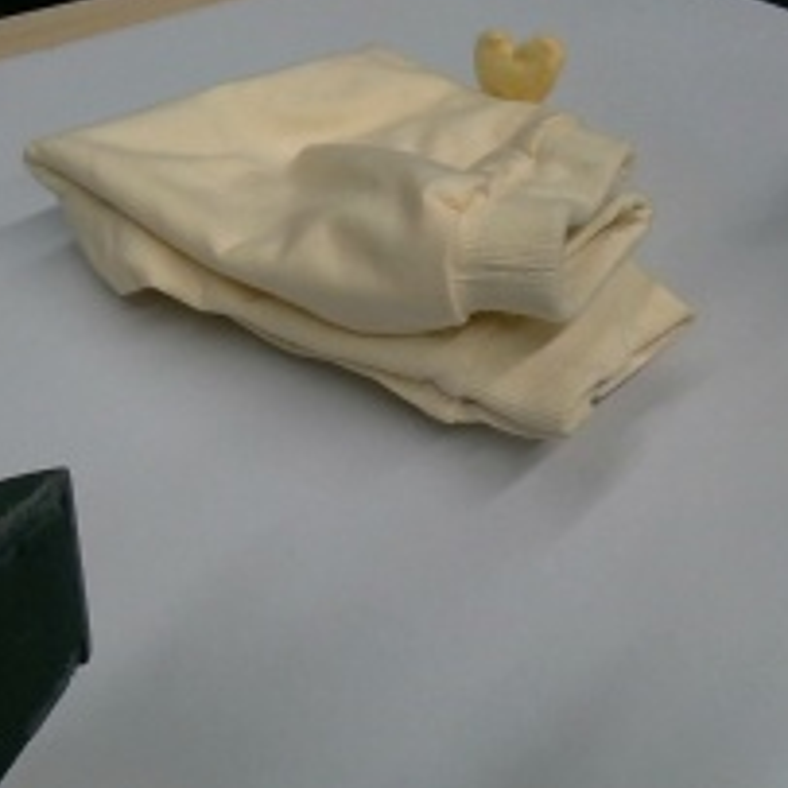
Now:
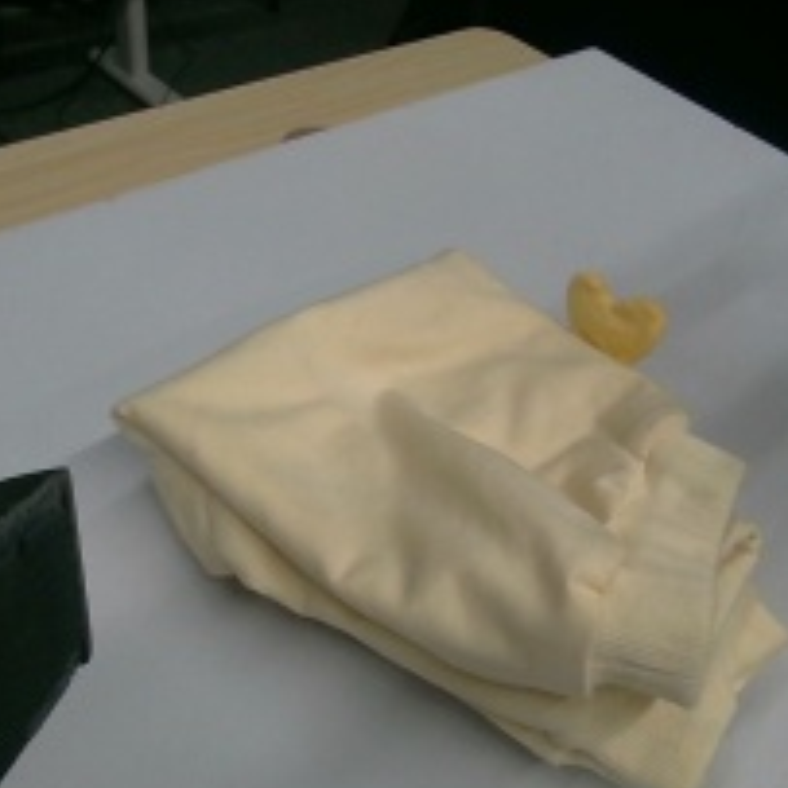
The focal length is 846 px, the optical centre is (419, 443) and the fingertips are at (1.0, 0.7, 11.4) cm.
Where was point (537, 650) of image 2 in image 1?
[402, 270]
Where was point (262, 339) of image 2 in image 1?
[173, 104]
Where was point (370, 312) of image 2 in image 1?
[283, 87]
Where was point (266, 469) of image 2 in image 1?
[163, 184]
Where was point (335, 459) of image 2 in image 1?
[240, 191]
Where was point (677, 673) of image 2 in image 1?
[535, 268]
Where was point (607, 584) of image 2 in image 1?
[465, 203]
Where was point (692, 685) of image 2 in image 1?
[552, 281]
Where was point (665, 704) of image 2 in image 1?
[546, 336]
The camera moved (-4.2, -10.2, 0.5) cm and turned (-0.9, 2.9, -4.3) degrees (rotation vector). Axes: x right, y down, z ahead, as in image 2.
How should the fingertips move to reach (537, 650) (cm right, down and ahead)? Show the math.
Same point in image 1: (402, 270)
Lens distortion: small
Corrected for the turn = (402, 270) rotated by (0.9, -2.9, 4.3) degrees = (373, 253)
Shift in y = 253 - 650 = -397 px
Pixels from centre = 253 - 443 = -190 px
Depth = (focal length · move down - pixels from centre · move ahead) / shift = (846 · (-10.2) - (-190) · 0.5) / (-397) = (-8629.2 - (-95)) / (-397) = -8534.2 / (-397) = 21.5 cm
Right of the camera = (x - centre x) · depth / focal length = (537 - 419) · 21.5 / 846 = 3.0 cm
Down from the camera = (y - centre y) · depth / focal length = (650 - 443) · 21.5 / 846 = 5.3 cm
Offset = (right, down, depth) - fingertips = (3.0, 5.3, 21.5) - (1.0, 0.7, 11.4) = (2.0, 4.6, 10.1) cm
Between the fingers? no
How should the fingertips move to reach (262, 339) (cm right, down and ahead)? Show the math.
Same point in image 1: (173, 104)
Lens distortion: small
Corrected for the turn = (173, 104) rotated by (0.9, -2.9, 4.3) degrees = (151, 64)
Shift in y = 64 - 339 = -275 px
Pixels from centre = 64 - 443 = -379 px
Depth = (focal length · move down - pixels from centre · move ahead) / shift = (846 · (-10.2) - (-379) · 0.5) / (-275) = (-8629.2 - (-189.5)) / (-275) = -8439.7 / (-275) = 30.7 cm
Right of the camera = (x - centre x) · depth / focal length = (262 - 419) · 30.7 / 846 = -5.7 cm
Down from the camera = (y - centre y) · depth / focal length = (339 - 443) · 30.7 / 846 = -3.8 cm
Offset = (right, down, depth) - fingertips = (-5.7, -3.8, 30.7) - (1.0, 0.7, 11.4) = (-6.7, -4.5, 19.3) cm
Between the fingers? no
